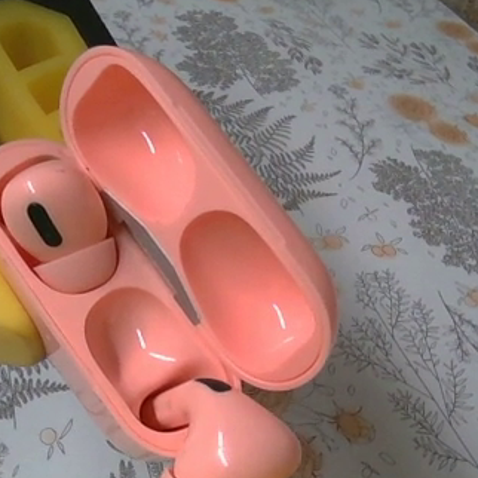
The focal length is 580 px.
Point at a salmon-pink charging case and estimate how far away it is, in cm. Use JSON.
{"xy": [217, 293], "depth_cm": 9.1}
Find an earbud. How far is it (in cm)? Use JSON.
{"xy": [239, 452], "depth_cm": 7.9}
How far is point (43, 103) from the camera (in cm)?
11.2
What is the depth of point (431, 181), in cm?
42.9
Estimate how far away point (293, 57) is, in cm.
52.9
